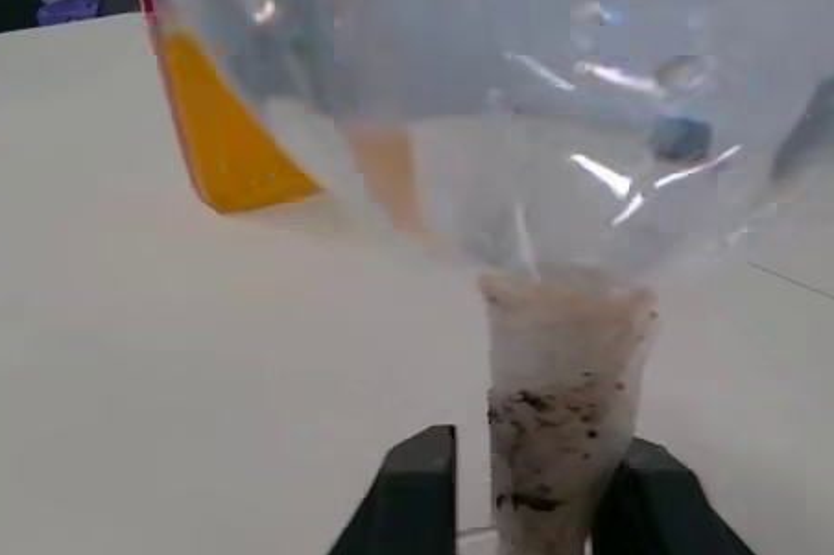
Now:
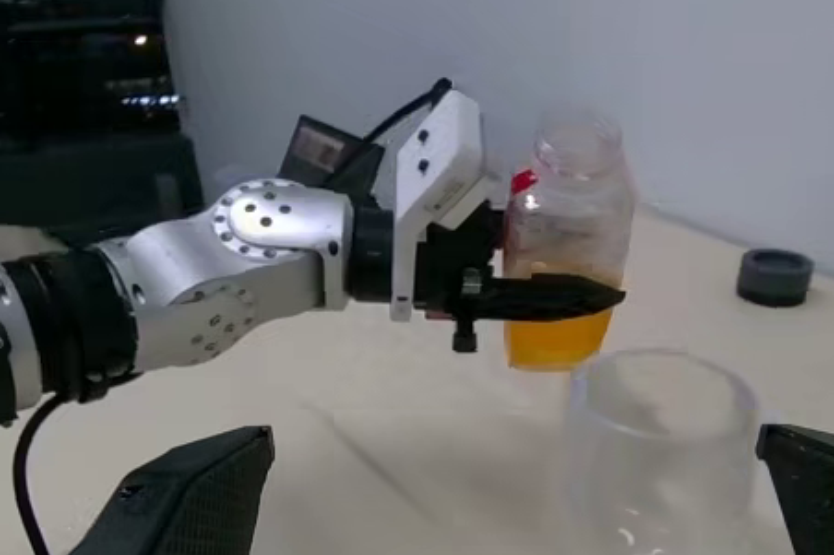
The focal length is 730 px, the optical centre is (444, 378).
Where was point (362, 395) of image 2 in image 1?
[137, 158]
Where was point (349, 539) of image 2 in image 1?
[44, 348]
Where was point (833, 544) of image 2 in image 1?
on the gripper
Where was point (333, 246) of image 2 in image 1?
out of view
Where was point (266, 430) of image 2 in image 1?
on the gripper
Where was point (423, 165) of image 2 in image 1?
out of view
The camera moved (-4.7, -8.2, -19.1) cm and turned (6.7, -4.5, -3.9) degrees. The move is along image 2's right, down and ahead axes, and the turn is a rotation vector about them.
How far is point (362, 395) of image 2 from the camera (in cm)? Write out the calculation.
Match in image 1: (137, 158)
Lens distortion: small
With the camera's turn undone = (137, 158) rotated by (-6.7, 4.5, 3.9) degrees = (222, 236)
Shift in y = 236 − 395 = -159 px
Pixels from centre = 236 − 378 = -142 px
Depth = (focal length × move down − pixels from centre × move ahead) ÷ shift = (730 × (-8.2) − (-142) × (-19.1)) ÷ (-159) = (-5986 − 2712.2) ÷ (-159) = -8698.2 ÷ (-159) = 54.7 cm
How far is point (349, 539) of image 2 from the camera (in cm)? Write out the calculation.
Match in image 1: (44, 348)
Lens distortion: small
With the camera's turn undone = (44, 348) rotated by (-6.7, 4.5, 3.9) degrees = (116, 409)
Shift in x = 116 − 349 = -233 px
Pixels from centre = 116 − 444 = -328 px
Depth = (focal length × move right − pixels from centre × move ahead) ÷ shift = (730 × (-4.7) − (-328) × (-19.1)) ÷ (-233) = (-3431 − 6264.8) ÷ (-233) = -9695.8 ÷ (-233) = 41.6 cm
